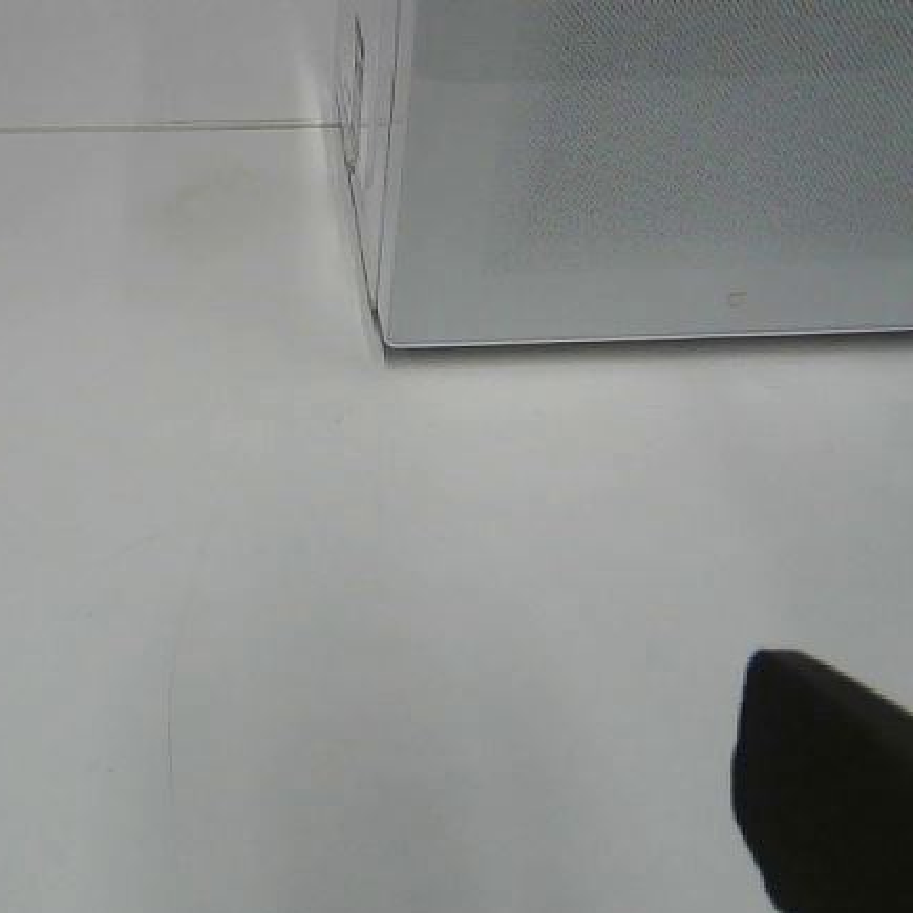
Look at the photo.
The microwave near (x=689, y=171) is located 42.5cm from the end effector's fingertips.
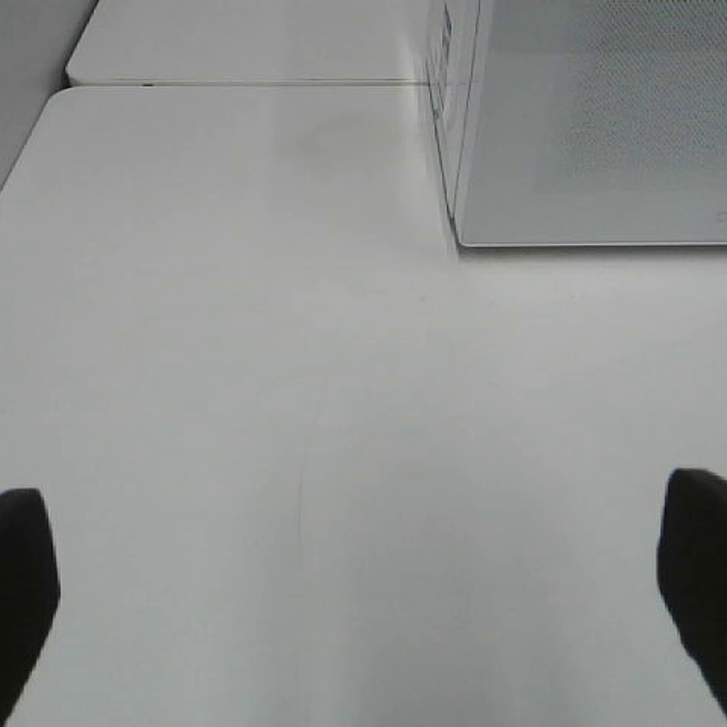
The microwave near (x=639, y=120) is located 41.2cm from the end effector's fingertips.
